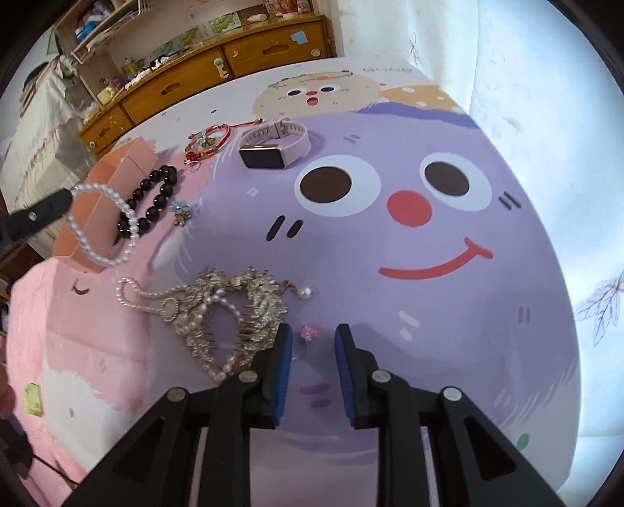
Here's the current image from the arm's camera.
**Question:** Determine whether the spot at [259, 325] or the spot at [177, 144] is closer to the camera.
**Answer:** The spot at [259, 325]

**Question:** What's the straight distance from the spot at [293, 98] over to the spot at [307, 328], in cm? A rough figure will do.
**Answer:** ~28 centimeters

**Question:** checking depth order, the spot at [307, 328] or the spot at [369, 184] nearer the camera?
**Answer:** The spot at [307, 328]

**Question:** The spot at [293, 98] farther than the spot at [291, 165] by, in cm? A rough figure will do.
**Answer:** ~6 centimeters

**Question:** Estimate the camera's range to the spot at [329, 314]. In cm, please. A rough figure will do.
**Answer:** ~14 centimeters

**Question:** The spot at [291, 165] and the spot at [329, 314]: distance, in cm? A rough figure will do.
**Answer:** ~13 centimeters

